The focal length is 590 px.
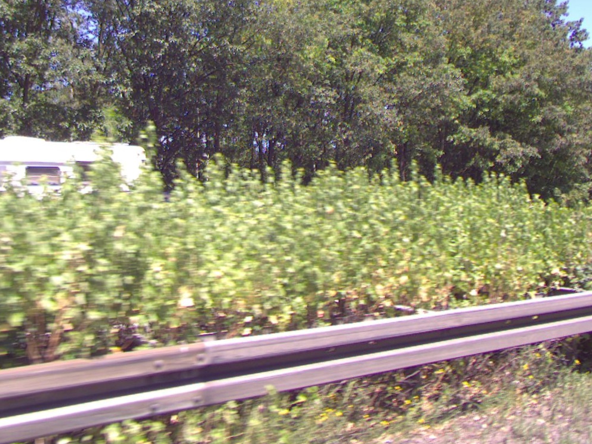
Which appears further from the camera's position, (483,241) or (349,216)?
(483,241)

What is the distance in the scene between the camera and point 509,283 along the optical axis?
4.62 m

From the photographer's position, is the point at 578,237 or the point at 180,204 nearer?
the point at 180,204

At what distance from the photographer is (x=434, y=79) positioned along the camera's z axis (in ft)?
128

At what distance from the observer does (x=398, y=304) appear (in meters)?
4.20

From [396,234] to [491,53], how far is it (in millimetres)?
44876

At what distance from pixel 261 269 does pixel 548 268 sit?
298cm

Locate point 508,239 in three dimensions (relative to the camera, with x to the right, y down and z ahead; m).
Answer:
(1.48, 0.11, 4.54)

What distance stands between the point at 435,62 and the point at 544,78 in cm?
934

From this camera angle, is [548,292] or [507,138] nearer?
[548,292]

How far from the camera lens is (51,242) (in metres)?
2.42

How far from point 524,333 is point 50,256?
3398mm

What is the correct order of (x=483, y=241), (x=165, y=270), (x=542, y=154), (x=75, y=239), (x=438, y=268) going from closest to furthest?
(x=75, y=239)
(x=165, y=270)
(x=438, y=268)
(x=483, y=241)
(x=542, y=154)

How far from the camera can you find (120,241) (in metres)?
2.59

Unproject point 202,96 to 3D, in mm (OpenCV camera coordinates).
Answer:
(-5840, -7495, 35768)

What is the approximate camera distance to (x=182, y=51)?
28702 millimetres

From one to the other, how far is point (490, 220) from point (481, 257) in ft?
0.93

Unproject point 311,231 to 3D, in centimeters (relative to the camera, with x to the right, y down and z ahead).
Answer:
(8, 5, 333)

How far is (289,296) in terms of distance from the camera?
341cm

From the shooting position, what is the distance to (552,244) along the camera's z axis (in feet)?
21.3

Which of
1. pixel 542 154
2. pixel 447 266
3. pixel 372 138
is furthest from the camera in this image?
pixel 542 154

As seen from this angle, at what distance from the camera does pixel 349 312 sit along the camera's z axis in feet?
12.3

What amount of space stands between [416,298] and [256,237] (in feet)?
4.28
